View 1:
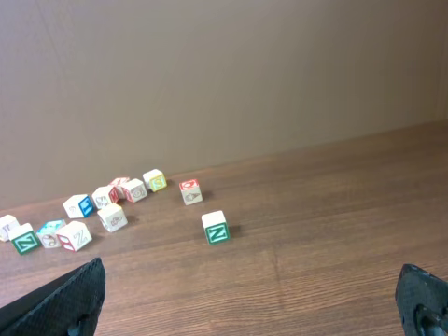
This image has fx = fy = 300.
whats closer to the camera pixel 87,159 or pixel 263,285 pixel 263,285
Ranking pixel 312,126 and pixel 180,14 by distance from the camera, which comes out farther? pixel 312,126
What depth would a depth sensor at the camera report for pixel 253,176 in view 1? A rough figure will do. 566 millimeters
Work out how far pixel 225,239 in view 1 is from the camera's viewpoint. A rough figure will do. 412 millimeters
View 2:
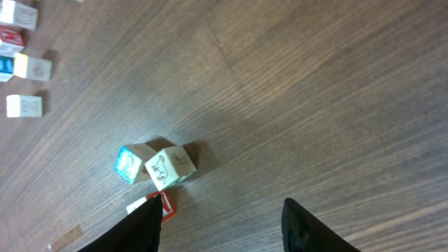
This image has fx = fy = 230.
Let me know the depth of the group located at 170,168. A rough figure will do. 200 millimeters
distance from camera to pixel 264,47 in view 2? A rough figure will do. 193 millimeters
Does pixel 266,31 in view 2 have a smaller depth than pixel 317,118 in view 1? yes
